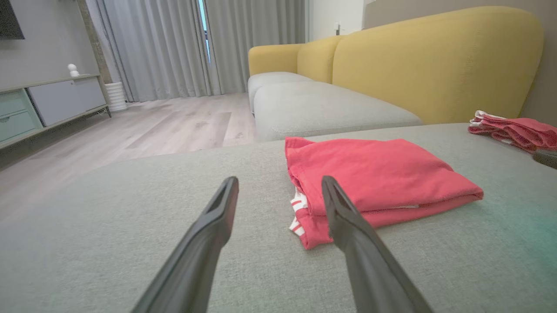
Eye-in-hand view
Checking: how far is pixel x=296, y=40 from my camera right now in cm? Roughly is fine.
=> 326 cm
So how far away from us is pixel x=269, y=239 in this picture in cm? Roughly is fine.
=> 22 cm
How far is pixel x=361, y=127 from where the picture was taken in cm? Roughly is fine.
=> 67 cm
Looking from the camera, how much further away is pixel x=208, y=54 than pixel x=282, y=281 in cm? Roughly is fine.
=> 303 cm
